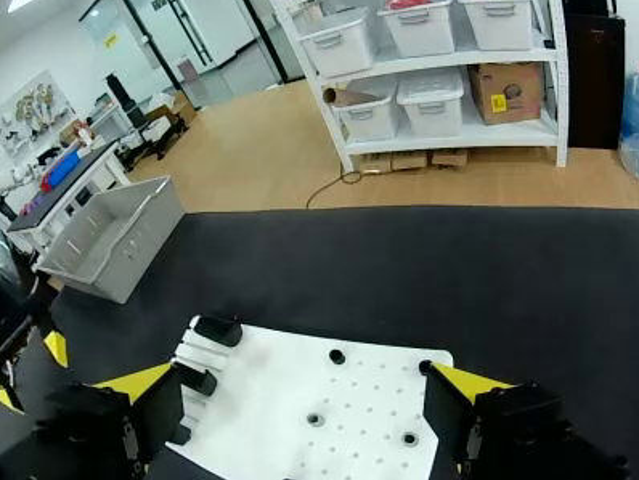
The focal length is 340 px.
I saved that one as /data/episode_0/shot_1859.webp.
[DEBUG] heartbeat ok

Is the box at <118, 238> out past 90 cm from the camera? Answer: No.
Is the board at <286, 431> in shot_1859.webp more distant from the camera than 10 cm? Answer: Yes.
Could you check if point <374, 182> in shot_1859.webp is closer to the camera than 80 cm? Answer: No.
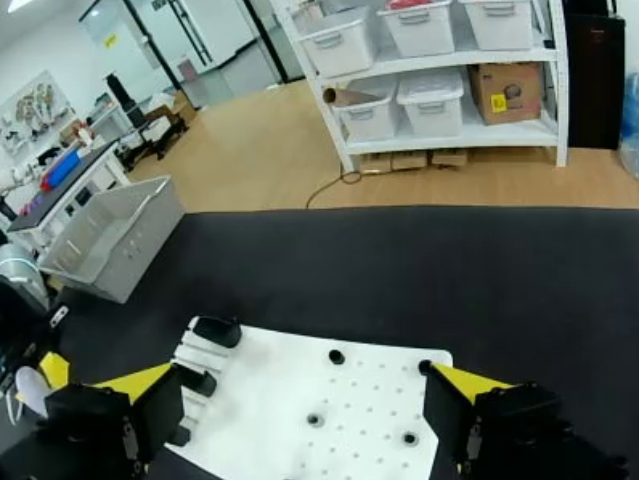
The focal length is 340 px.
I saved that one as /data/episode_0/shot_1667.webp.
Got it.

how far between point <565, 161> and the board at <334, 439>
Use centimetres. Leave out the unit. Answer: 165.7
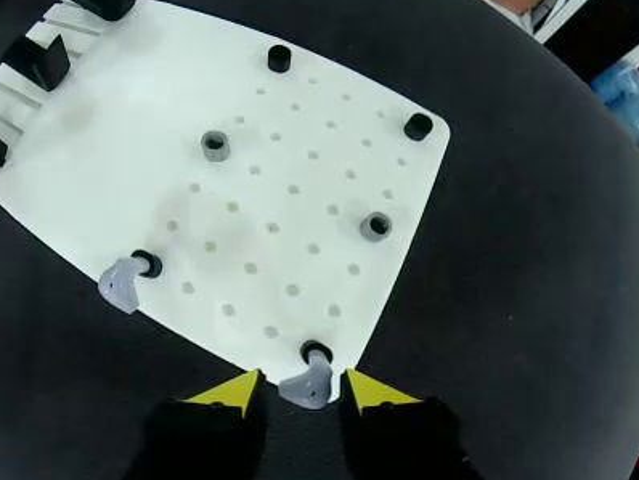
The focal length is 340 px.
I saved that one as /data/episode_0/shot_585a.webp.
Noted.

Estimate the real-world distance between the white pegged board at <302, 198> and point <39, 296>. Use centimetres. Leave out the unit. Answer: 14.4
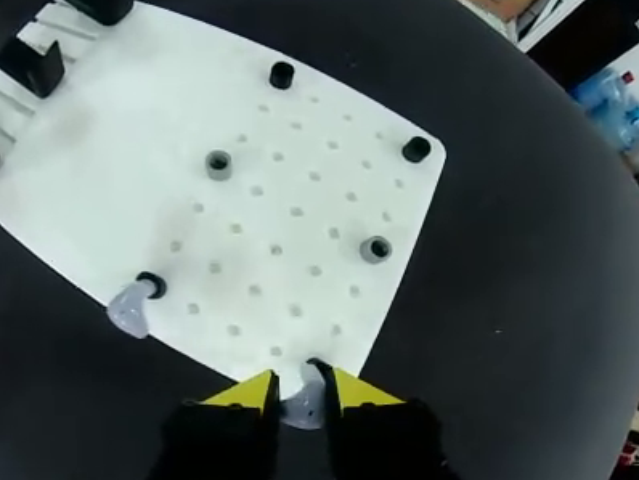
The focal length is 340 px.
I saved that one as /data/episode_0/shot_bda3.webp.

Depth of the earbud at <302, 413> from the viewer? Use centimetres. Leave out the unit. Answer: 10.1
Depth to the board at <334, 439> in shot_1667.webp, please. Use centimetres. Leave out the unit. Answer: 23.8
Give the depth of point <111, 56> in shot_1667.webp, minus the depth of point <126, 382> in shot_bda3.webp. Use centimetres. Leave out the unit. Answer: 357.4
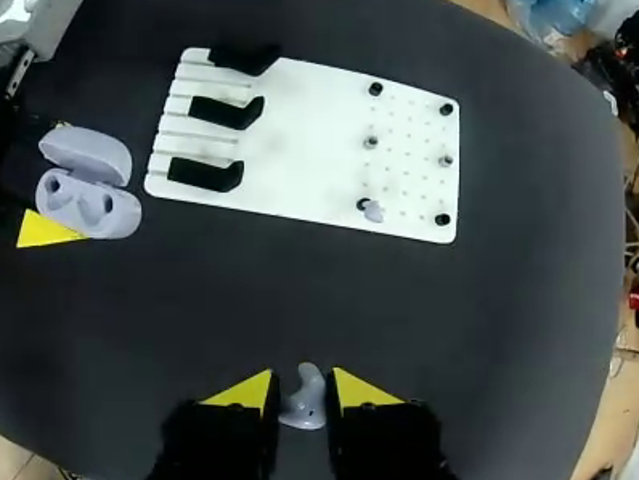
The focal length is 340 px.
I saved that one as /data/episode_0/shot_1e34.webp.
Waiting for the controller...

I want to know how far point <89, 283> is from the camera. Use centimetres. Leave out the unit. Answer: 26.5
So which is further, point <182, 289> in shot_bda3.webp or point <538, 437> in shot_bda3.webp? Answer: point <538, 437> in shot_bda3.webp
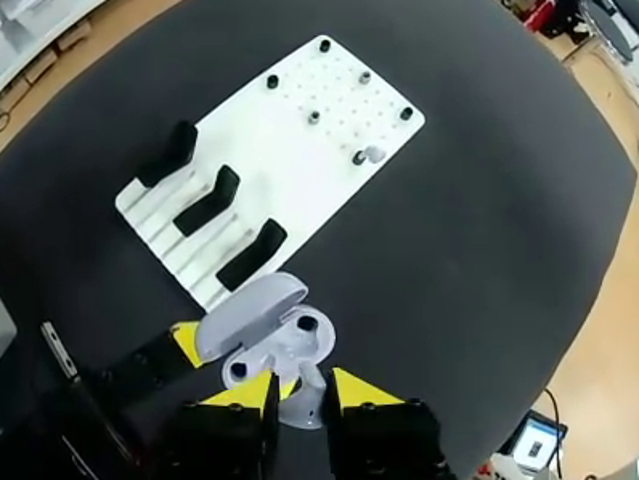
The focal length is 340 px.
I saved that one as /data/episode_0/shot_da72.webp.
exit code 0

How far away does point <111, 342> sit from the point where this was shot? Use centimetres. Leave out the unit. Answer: 26.7
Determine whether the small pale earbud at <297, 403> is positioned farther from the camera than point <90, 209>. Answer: No.
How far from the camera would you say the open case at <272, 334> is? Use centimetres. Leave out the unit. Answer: 11.7
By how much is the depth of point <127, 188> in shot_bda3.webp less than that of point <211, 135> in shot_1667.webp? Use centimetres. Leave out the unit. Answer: 304.6
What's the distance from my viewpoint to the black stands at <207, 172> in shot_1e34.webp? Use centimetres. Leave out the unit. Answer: 26.4
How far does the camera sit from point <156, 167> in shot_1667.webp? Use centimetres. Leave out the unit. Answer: 319.4
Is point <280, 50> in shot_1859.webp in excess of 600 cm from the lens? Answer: No.
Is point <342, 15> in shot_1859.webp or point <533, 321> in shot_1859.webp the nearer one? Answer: point <533, 321> in shot_1859.webp
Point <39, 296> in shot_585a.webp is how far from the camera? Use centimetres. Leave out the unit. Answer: 12.7
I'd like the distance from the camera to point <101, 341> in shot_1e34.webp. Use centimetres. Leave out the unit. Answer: 26.2
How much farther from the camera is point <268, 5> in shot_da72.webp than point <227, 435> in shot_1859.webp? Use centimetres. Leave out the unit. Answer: 8.3
